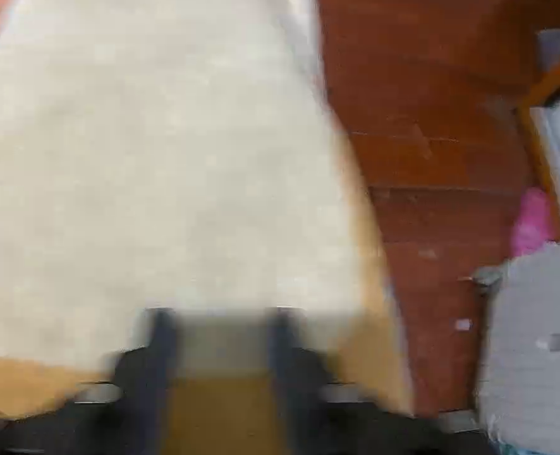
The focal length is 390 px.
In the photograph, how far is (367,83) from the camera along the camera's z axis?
87.1 centimetres

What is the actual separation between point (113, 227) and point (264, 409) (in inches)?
2.76

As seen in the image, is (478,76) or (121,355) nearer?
(121,355)

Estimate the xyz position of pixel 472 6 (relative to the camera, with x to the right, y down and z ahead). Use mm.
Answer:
(732, -779, 1117)

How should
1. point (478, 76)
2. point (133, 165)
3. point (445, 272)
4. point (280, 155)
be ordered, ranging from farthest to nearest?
point (478, 76) → point (445, 272) → point (280, 155) → point (133, 165)

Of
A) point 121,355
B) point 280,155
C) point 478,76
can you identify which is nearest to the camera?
point 121,355

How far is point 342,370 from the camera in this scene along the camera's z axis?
0.122 meters

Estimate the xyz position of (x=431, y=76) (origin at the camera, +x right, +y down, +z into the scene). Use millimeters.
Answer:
(418, -396, 932)

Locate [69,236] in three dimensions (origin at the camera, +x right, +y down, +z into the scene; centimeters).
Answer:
(-5.9, 0.3, 9.9)

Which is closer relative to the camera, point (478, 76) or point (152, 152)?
point (152, 152)

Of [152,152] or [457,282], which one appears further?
[457,282]

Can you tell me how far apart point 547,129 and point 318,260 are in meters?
1.061

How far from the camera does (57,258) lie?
0.314ft

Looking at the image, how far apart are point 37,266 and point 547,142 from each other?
3.714ft

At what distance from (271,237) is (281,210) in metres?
0.011

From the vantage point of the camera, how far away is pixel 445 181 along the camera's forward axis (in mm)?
837

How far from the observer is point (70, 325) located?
9.3 cm

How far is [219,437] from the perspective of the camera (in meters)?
0.099

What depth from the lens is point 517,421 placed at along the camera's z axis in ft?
1.720

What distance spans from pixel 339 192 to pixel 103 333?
100mm

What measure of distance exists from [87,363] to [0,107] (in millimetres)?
85

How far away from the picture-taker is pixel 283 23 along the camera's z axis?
16.7 cm

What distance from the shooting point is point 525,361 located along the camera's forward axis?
560 millimetres
